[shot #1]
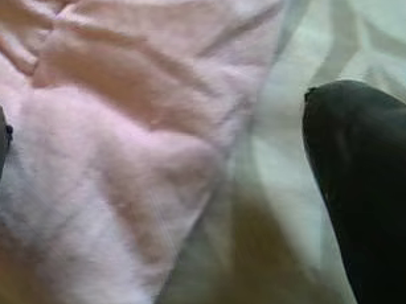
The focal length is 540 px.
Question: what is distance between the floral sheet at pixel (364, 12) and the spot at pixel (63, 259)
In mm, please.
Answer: 91 millimeters

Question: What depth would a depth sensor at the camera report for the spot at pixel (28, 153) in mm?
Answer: 100 millimeters

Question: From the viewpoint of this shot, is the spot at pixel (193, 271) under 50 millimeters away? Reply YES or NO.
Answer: NO

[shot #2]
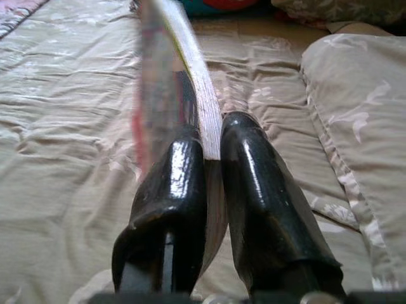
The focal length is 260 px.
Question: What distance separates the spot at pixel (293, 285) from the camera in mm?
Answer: 67 millimeters

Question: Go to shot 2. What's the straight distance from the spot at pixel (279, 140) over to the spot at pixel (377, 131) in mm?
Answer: 156 millimeters

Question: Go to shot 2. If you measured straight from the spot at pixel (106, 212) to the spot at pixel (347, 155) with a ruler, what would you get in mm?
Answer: 362 millimeters

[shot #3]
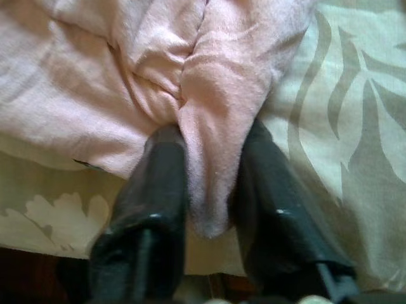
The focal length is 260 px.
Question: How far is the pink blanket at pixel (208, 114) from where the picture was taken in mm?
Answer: 80 millimeters

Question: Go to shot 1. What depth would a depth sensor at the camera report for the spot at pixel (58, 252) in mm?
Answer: 97 millimeters

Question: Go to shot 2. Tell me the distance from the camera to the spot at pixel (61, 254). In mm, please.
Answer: 309 millimeters

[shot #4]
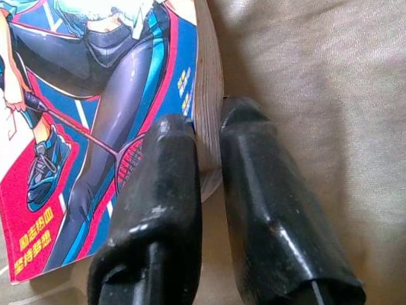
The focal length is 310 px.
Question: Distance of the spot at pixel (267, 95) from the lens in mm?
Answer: 109 millimeters

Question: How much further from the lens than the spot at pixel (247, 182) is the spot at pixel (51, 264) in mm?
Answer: 85 millimeters

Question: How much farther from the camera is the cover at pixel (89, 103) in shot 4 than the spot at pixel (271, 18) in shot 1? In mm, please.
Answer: 23 millimeters

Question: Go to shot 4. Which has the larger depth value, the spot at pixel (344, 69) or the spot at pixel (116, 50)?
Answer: The spot at pixel (116, 50)

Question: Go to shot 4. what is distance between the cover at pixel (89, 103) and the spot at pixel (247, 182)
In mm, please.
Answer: 100 millimeters

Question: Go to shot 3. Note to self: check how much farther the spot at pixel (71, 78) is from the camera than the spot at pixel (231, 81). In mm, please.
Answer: 21 millimeters

